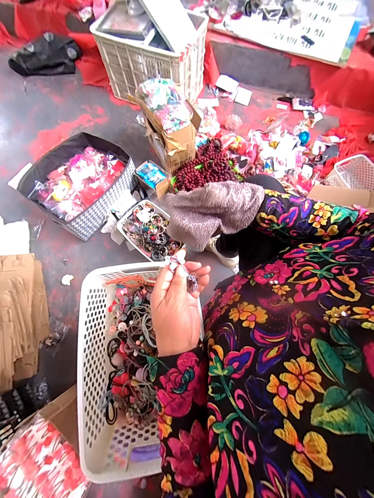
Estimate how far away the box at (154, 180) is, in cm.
88.7
